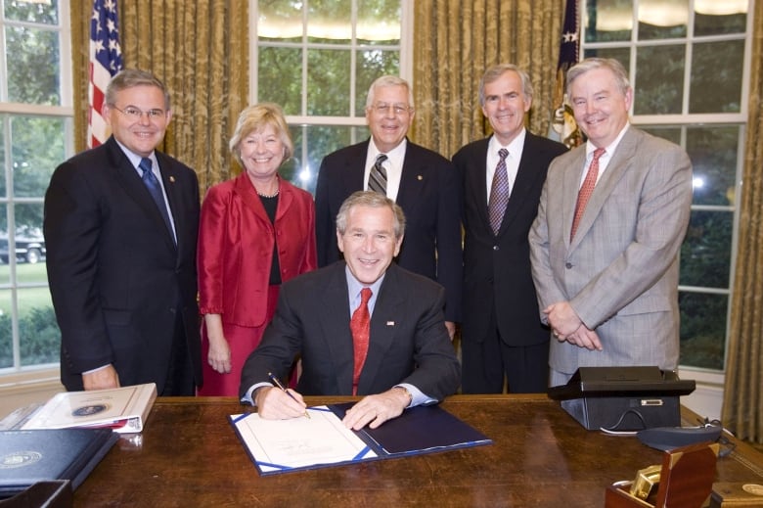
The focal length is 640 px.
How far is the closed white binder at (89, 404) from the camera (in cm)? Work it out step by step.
Endpoints: (22, 426), (150, 411)
Actual span ≈ 33.2 cm
Span in pixels = √((150 - 22)² + (426 - 411)²) = 129 px
Distance = focal length × actual span / span in pixels = 640 × 33.2 / 129 = 164.7 cm
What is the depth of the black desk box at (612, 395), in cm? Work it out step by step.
Endpoints: (548, 391), (694, 391)
Actual span ≈ 37.9 cm
Span in pixels = 694 - 548 = 146 px
Distance = focal length × actual span / span in pixels = 640 × 37.9 / 146 = 166.1 cm
